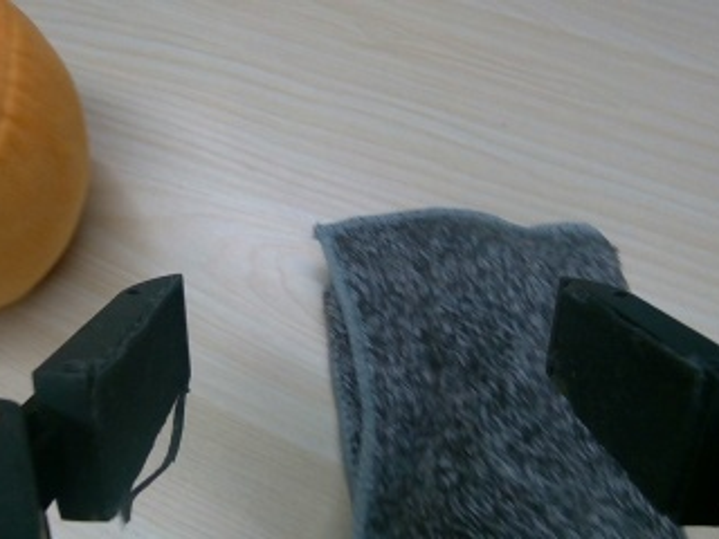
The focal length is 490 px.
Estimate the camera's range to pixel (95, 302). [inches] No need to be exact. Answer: 8 in
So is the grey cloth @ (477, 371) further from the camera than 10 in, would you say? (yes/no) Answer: no
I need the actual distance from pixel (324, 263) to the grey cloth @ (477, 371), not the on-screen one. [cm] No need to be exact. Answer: 8 cm
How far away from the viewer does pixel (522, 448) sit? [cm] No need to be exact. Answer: 16 cm
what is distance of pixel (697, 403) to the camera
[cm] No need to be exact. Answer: 7 cm
